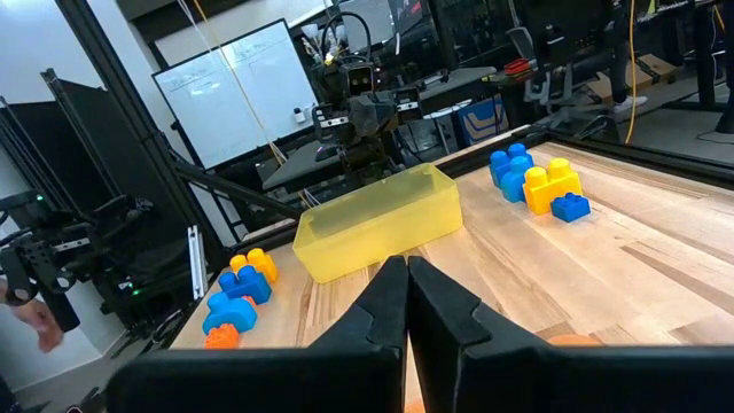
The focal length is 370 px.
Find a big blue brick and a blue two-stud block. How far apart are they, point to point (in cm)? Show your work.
Big blue brick: pixel (513, 179), depth ≈ 54.5 cm
Blue two-stud block: pixel (500, 158), depth ≈ 59.2 cm
Offset in the image plane ≈ 3.7 cm
Depth offset = 59.2 − 54.5 = 4.7 cm
Total distance = √(offset in the image plane² + depth offset²) = √(3.7² + 4.7²) = 6.0 cm
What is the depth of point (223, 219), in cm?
339.7
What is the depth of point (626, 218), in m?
0.419
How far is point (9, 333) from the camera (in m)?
2.617
